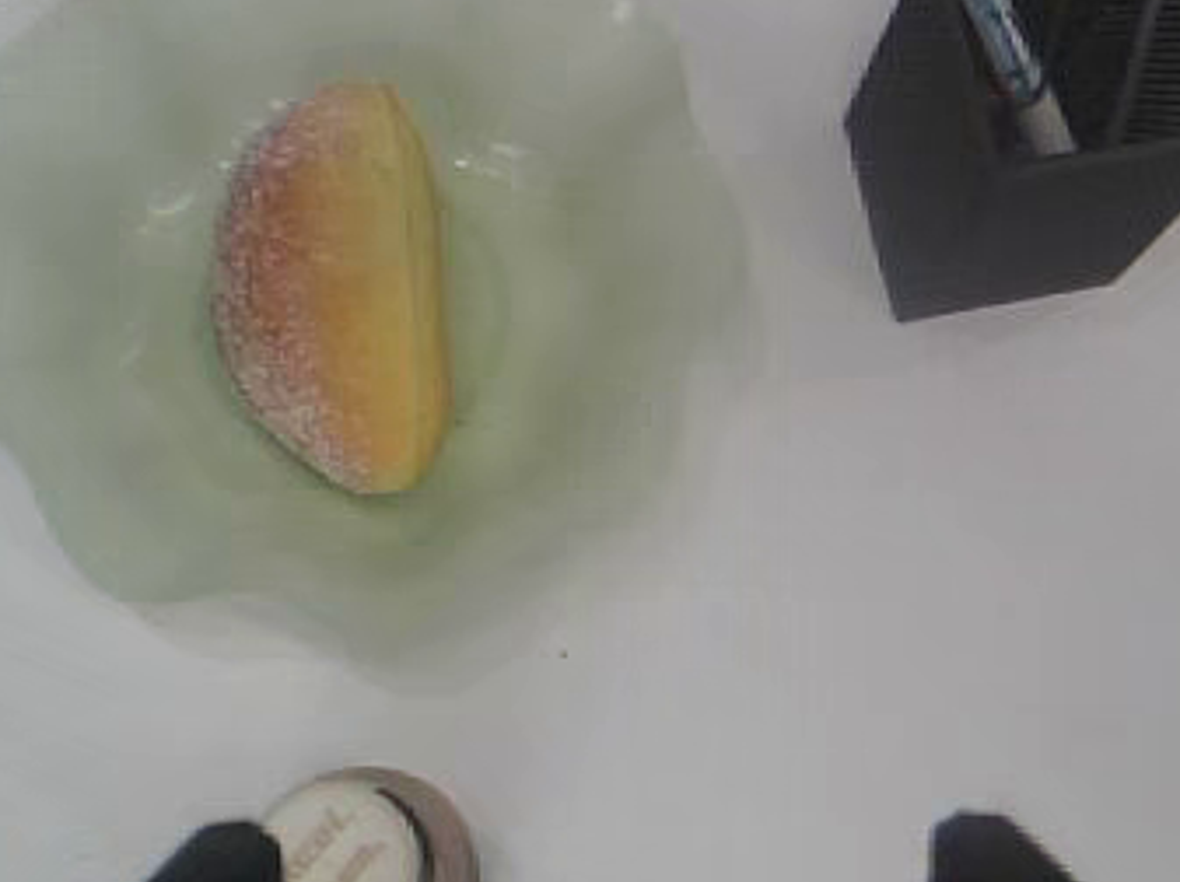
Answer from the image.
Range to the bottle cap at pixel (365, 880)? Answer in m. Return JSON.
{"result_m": 0.314}
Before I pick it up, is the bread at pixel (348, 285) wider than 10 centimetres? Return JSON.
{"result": false}
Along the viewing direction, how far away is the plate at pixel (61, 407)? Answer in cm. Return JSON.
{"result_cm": 46.7}
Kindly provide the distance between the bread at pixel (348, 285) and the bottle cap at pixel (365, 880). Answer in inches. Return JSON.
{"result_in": 7.5}
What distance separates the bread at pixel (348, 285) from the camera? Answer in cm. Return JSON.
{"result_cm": 45.4}
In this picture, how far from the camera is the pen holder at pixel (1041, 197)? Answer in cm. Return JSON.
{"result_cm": 44.7}
